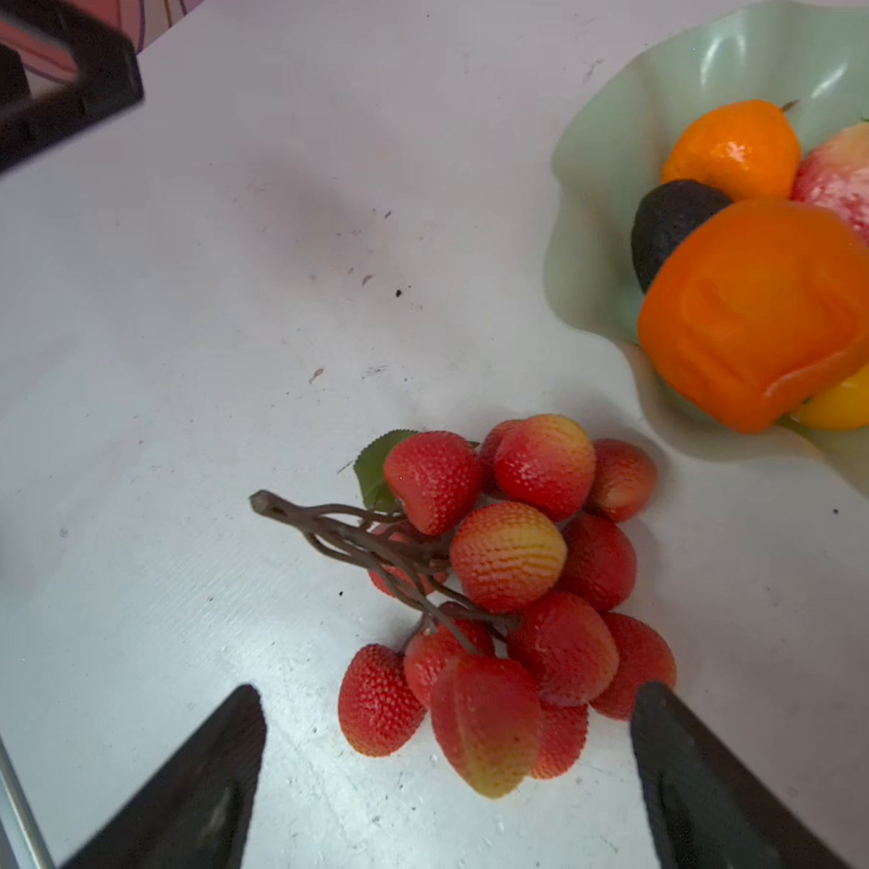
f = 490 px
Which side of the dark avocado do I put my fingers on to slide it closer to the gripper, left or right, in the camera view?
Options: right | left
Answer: right
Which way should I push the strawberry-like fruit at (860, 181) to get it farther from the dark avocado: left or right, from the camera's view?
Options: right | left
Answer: right
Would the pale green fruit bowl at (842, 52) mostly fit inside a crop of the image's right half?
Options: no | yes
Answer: yes
